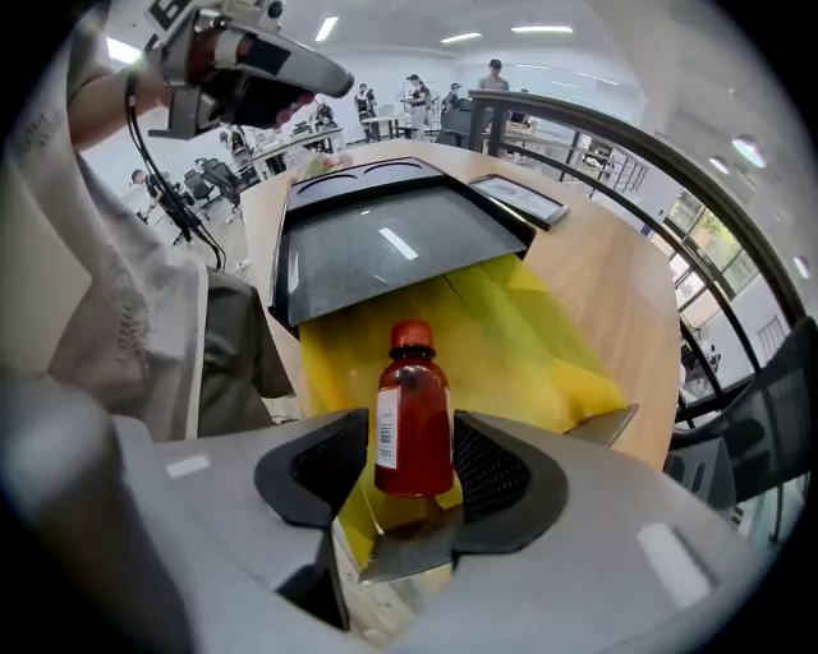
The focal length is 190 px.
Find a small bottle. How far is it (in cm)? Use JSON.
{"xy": [412, 427], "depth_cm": 8.7}
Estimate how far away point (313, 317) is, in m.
0.120
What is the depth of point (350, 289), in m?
0.130
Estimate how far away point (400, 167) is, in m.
0.230
